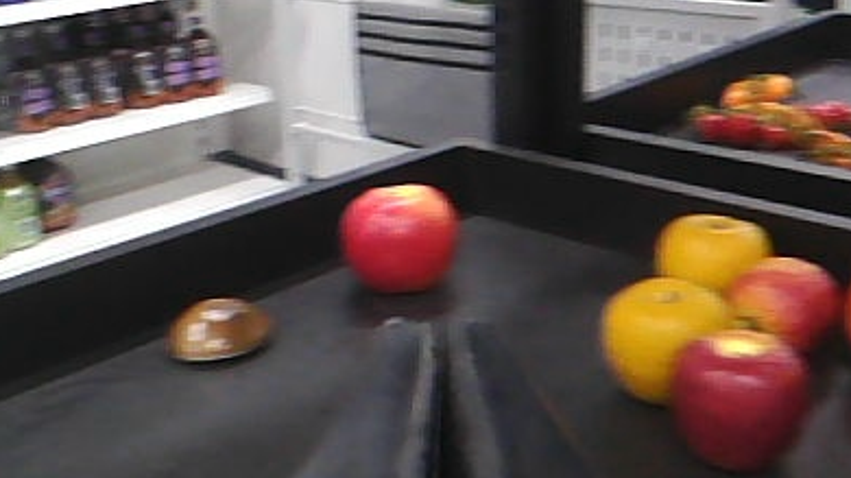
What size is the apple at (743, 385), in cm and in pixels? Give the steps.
True size ≈ 8.3 cm
Edge pixels: (716, 466), (761, 332)
Size in the image = √((761 − 716)² + (466 − 332)²) = 141 px
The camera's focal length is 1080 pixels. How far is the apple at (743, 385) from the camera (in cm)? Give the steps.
Depth = focal length × true size / size in the image = 1080 × 8.3 / 141 = 63.6 cm
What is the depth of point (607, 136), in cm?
108.2
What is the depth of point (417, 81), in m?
2.153
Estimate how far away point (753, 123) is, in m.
1.244
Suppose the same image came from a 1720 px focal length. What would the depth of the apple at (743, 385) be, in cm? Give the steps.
Depth = focal length × true size / size in the image = 1720 × 8.3 / 141 = 101.2 cm
